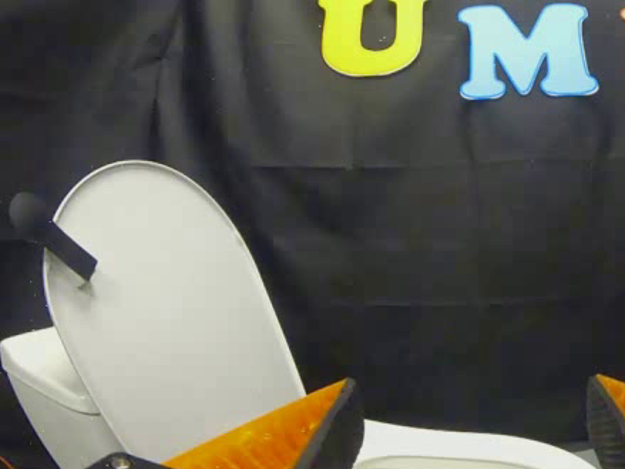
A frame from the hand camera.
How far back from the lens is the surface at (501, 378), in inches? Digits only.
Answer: 45.4
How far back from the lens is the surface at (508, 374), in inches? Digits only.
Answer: 45.1
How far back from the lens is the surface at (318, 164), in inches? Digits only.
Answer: 47.9
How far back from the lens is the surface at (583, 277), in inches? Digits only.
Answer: 41.2
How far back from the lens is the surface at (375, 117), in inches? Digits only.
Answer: 45.5
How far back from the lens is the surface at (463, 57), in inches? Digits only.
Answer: 41.9
